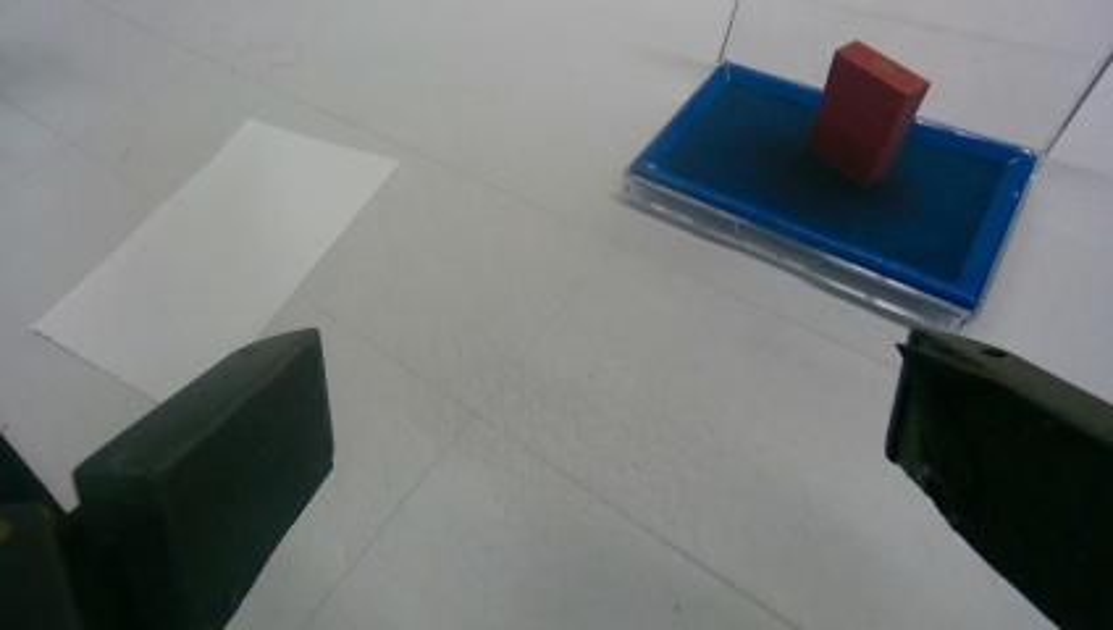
**Question:** Would a gripper nudging the red block @ (x=867, y=111) straight to the image's vertical midline push it right or left?
**Answer:** left

**Question:** If the red block @ (x=867, y=111) is the target, which direction of camera turn would correct the aim, right or left?
**Answer:** right

